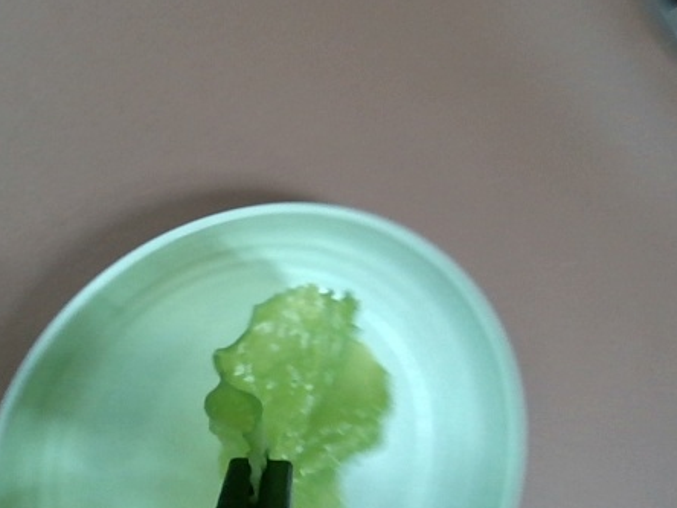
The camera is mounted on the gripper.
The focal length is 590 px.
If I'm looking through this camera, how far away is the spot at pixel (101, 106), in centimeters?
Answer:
19.3 cm
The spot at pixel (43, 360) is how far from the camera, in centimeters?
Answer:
16.3 cm
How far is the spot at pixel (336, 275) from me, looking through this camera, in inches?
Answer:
8.5 in
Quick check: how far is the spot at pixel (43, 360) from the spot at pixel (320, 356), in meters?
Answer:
0.080 m
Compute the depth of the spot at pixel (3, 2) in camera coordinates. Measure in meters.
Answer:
0.179 m
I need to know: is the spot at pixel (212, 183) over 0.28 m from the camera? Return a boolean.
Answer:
False
